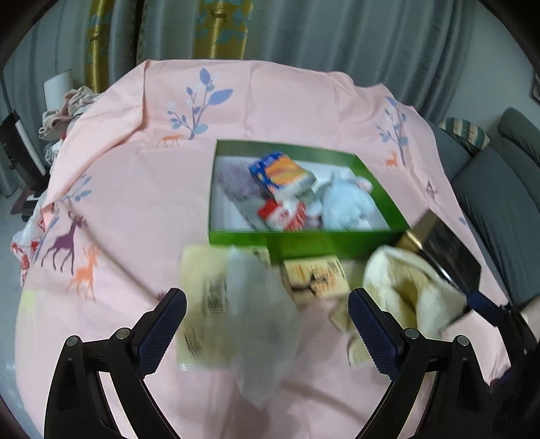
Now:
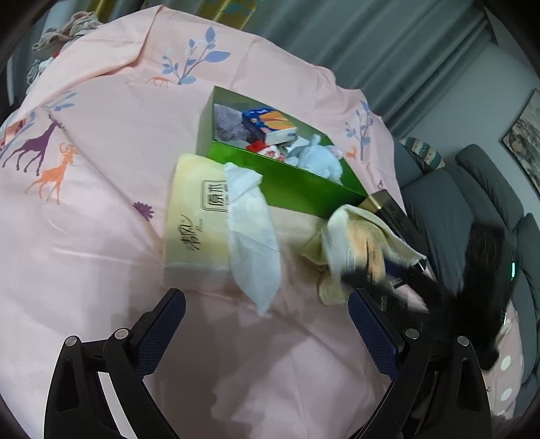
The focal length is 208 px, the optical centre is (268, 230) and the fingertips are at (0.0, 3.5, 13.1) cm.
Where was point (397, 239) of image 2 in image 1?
[440, 284]
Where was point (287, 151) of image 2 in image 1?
[312, 193]
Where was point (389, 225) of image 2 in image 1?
[433, 264]
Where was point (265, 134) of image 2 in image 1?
[272, 194]
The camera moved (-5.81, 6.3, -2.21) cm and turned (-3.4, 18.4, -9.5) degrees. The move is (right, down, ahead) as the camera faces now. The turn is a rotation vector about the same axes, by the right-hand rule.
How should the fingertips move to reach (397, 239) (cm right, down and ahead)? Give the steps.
Match in image 1: (440, 284)
Lens distortion: too large to triangulate
Depth by eye ≈ 24.6 cm
Right of the camera ≈ 17.7 cm
Down from the camera ≈ 1.2 cm
Offset = (right, down, depth) - fingertips = (17.7, 1.2, 24.6) - (0.0, 3.5, 13.1) = (17.7, -2.3, 11.5) cm
Would closing now pinch that exact spot? no
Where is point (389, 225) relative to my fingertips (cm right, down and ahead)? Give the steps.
Match in image 1: (433, 264)
Lens distortion: too large to triangulate
Depth by eye ≈ 26.7 cm
Right of the camera ≈ 17.7 cm
Down from the camera ≈ -0.7 cm
Offset = (right, down, depth) - fingertips = (17.7, -0.7, 26.7) - (0.0, 3.5, 13.1) = (17.7, -4.2, 13.6) cm
Would closing now pinch that exact spot? no
